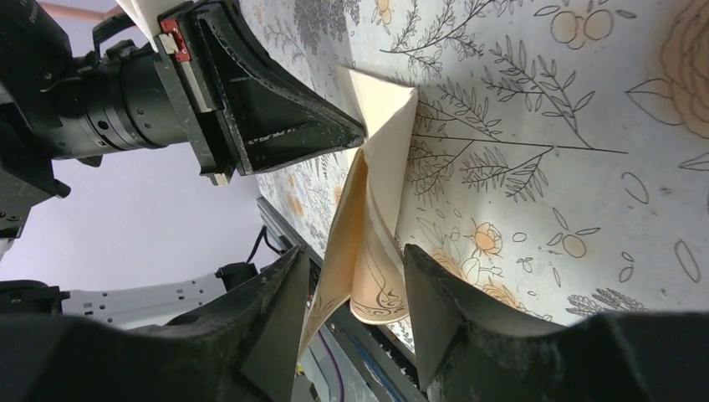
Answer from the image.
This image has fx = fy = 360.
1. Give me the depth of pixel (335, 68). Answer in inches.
About 10.4 inches
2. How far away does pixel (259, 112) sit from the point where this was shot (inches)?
About 9.1 inches
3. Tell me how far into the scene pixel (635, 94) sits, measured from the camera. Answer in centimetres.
About 10.2 centimetres
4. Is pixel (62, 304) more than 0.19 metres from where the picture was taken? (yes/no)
Yes
